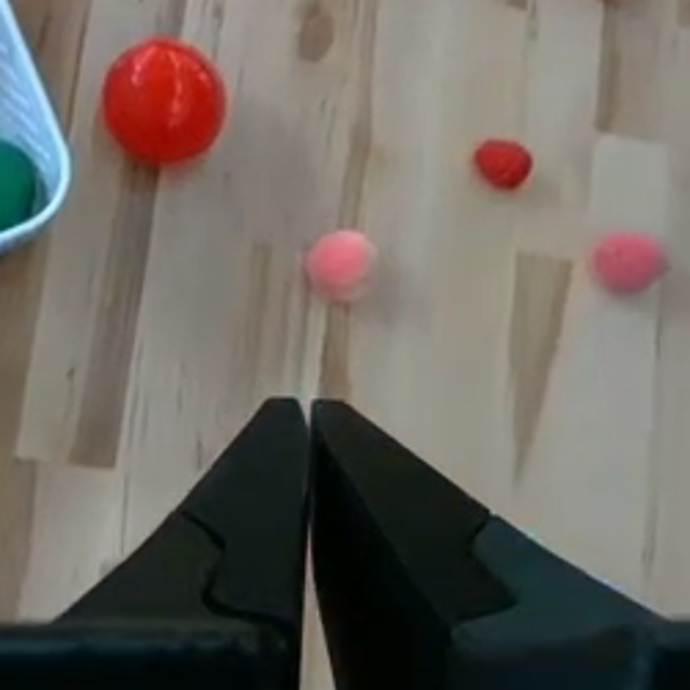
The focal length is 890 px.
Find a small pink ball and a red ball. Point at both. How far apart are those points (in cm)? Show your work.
Small pink ball: pixel (339, 257), depth ≈ 40.3 cm
Red ball: pixel (163, 81), depth ≈ 38.1 cm
Offset in the image plane ≈ 10.8 cm
Depth offset = 40.3 - 38.1 = 2.2 cm
Total distance = sqrt(offset in the image plane^2 + depth offset^2) = sqrt(10.8^2 + 2.2^2) = 11.0 cm
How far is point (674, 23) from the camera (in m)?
0.483
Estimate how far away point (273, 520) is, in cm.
7.3
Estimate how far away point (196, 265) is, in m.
0.413
